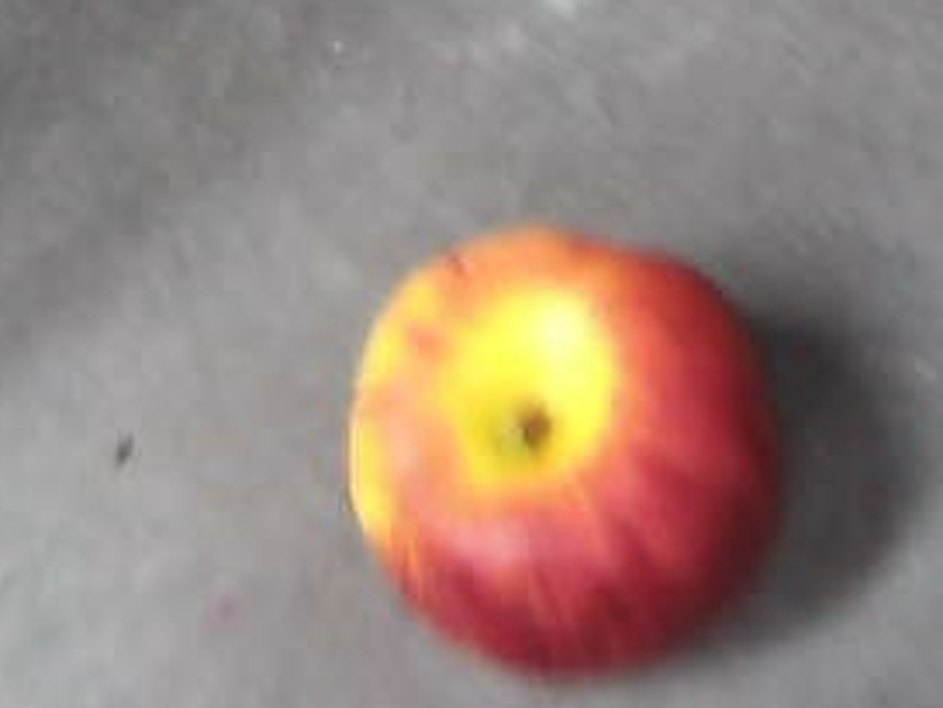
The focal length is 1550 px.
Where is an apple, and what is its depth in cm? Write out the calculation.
Location: (564, 471)
Opposite edges: (564, 233), (564, 671)
Span in pixels = 671 - 233 = 438 px
True span ≈ 7.0 cm
Depth = focal length * true span / span in pixels = 1550 * 7.0 / 438 = 24.8 cm
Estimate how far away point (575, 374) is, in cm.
23.9
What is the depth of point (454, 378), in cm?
24.6
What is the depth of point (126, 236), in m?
0.349
